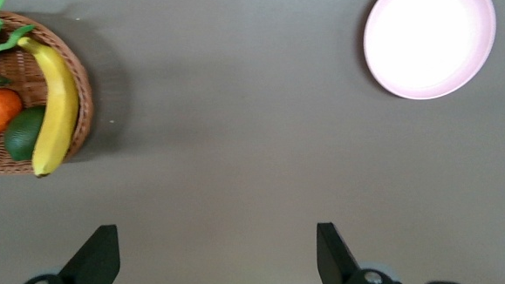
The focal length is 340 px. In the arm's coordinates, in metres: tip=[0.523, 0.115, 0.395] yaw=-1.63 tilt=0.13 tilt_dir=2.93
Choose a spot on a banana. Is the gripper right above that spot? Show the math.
Banana: pixel (62, 101)
Where the gripper would land: (235, 84)
Error right in the image ≈ -0.252 m
Error up in the image ≈ -0.010 m
Image right, in the arm's axes = (cos(yaw), sin(yaw)) = (cos(-1.63), sin(-1.63)) = (-0.059, -0.998)
Image up, in the arm's axes = (-sin(yaw), cos(yaw)) = (0.998, -0.059)
Move = error right · image right + error up · image up = -0.252 · (-0.059, -0.998) + (-0.010) · (0.998, -0.059) = (0.005, 0.252) m
Goal = tip + move = (0.523, 0.115) + (0.005, 0.252) = (0.528, 0.367) m
Length of the move = √(0.005² + 0.252²) = 0.252 m
Lined up (within 0.02 m)? 0.252 ≥ 0.02, so no
